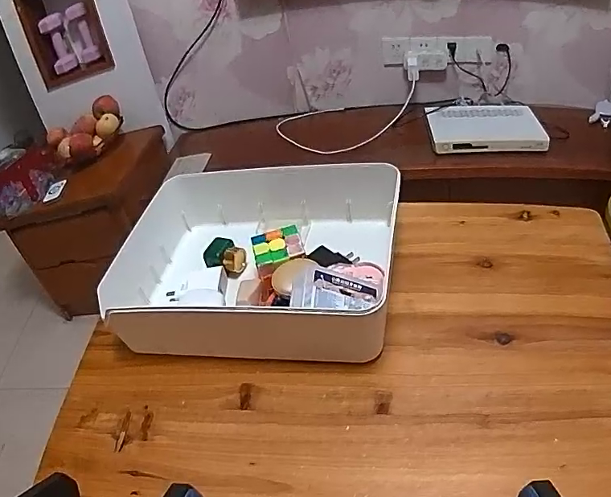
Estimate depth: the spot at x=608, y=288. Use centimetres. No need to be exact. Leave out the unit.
49

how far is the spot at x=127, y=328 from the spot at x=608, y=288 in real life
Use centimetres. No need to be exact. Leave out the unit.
53

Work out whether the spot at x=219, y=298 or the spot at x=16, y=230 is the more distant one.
spot at x=16, y=230

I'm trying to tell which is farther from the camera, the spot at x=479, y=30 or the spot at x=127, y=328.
spot at x=479, y=30

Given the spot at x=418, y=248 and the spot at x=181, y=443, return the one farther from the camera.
spot at x=418, y=248

